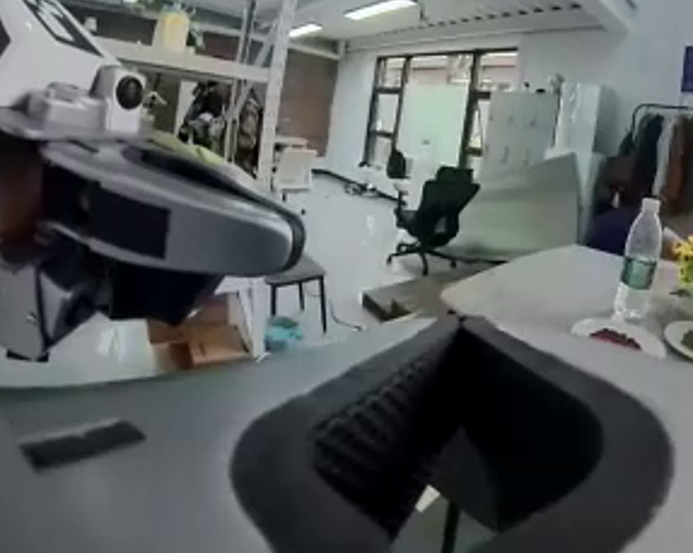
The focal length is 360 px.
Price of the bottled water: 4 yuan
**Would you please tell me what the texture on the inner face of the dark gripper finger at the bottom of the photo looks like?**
It has a bumpy, ridged texture arranged in rows.

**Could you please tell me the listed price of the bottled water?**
The listed price of the bottled water is 4 yuan.

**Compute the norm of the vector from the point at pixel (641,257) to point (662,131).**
280 centimeters.

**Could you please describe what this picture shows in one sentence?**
It shows a bright indoor workspace seen past dark gripper fingers, with grey and white equipment on the left, a black office chair near the windows, and a table holding a clear bottle and plates on the right.

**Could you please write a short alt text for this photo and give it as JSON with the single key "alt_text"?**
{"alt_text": "A robot gripper's view of a bright room with an office chair, a clear bottle on a table and clothes on a rack"}

